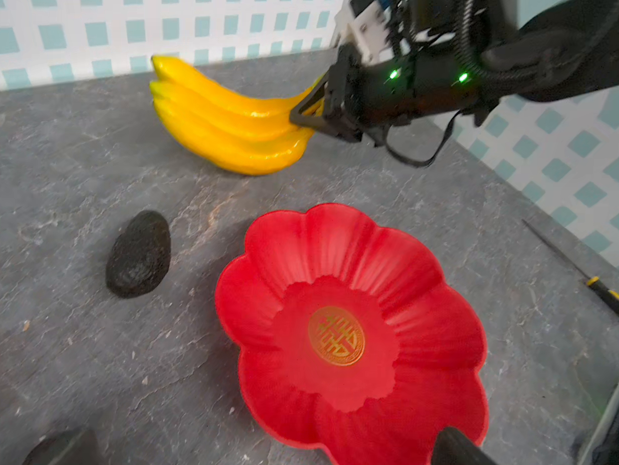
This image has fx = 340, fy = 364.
If the dark avocado at (138, 254) were knocked directly away from the screwdriver at (609, 294), would it slide toward the left or right edge of the picture?
=> left
To bring the dark avocado at (138, 254) toward the screwdriver at (609, 294), should the gripper drag it rightward in the image?
=> yes
Suppose a leash fixed at the camera lets a toy go as far as the dark avocado at (138, 254) at most. Could the toy get to the screwdriver at (609, 294)?
=> no
If a gripper carried one of them right in front of its camera, which would leave less of the scene visible, the dark avocado at (138, 254) or the red flower-shaped fruit bowl at (349, 257)?
=> the red flower-shaped fruit bowl
Would a sleeve tailored to the red flower-shaped fruit bowl at (349, 257) be too loose on the dark avocado at (138, 254)?
=> yes
